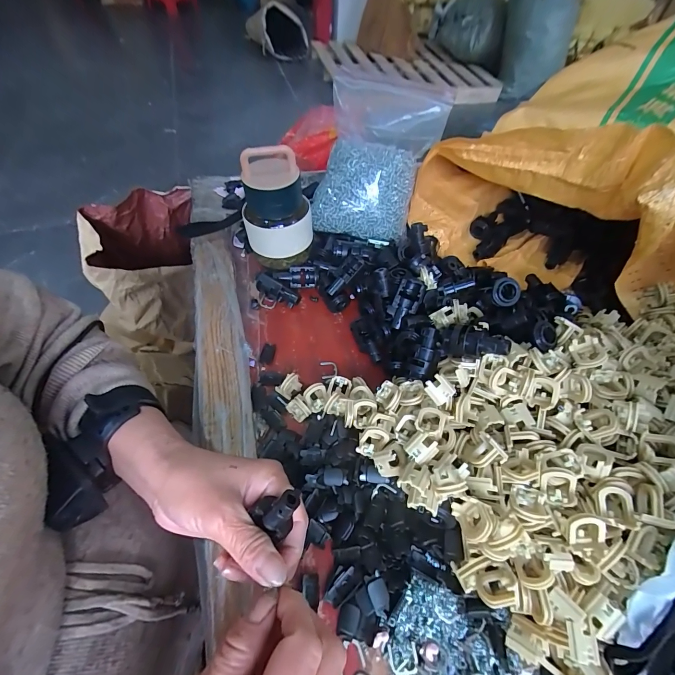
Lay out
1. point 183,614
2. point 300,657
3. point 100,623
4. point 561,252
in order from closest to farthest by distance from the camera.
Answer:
point 300,657, point 100,623, point 183,614, point 561,252

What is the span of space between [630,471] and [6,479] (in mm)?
370

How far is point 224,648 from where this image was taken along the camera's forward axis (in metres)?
0.16

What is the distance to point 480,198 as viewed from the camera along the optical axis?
0.50 meters

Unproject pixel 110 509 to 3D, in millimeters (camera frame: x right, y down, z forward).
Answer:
(-171, 129, 252)

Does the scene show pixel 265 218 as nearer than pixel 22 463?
No

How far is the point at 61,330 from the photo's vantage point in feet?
0.89

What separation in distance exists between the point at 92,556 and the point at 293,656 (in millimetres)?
162

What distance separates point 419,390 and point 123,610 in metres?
0.26

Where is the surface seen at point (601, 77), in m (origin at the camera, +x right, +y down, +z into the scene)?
(0.350, -0.345, 0.445)

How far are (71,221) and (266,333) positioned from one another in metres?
1.88

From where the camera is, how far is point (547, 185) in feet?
1.21

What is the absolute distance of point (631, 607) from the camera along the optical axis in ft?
0.67

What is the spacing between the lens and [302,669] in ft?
0.49

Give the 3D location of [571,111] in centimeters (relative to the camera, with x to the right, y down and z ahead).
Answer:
(32.0, -31.0, 46.0)

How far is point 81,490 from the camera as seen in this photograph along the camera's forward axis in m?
0.22

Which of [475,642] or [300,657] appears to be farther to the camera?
[475,642]

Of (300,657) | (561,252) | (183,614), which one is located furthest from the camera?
(561,252)

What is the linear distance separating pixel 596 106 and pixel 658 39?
3.42 inches

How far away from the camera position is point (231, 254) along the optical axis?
42.1 cm

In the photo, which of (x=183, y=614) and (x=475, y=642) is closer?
(x=475, y=642)

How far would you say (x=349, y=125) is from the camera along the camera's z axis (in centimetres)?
43.3

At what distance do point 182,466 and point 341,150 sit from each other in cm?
38.8
